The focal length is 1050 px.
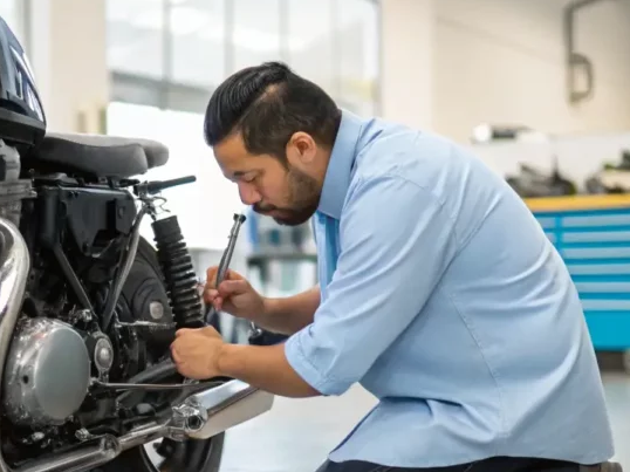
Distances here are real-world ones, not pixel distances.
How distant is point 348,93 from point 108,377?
22.1 ft

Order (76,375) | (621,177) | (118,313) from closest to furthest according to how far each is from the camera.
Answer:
(76,375), (118,313), (621,177)

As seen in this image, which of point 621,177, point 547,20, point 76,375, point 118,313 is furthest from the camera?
point 547,20

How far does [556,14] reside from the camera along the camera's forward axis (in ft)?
37.2

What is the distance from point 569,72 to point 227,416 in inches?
404

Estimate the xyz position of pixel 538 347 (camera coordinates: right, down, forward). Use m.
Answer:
(0.36, 0.18, 1.70)

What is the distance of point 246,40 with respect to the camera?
24.6 feet

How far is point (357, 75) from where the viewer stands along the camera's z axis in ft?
27.6

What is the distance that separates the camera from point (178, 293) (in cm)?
212

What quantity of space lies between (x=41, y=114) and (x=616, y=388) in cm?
407

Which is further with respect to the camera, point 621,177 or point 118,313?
point 621,177

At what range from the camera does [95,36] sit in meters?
5.69

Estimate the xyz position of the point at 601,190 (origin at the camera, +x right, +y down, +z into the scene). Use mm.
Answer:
(1744, -277, 6466)

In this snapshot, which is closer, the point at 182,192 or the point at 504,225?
the point at 504,225

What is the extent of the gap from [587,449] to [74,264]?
918 mm

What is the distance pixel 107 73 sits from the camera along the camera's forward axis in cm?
585

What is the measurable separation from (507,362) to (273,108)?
1.83ft

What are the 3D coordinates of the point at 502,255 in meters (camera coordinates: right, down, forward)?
(0.31, 0.03, 1.73)

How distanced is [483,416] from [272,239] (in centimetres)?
585

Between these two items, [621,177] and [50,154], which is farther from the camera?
[621,177]

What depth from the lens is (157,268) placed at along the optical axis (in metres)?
2.12

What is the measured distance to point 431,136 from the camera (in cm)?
176

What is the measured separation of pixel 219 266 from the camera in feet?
6.66
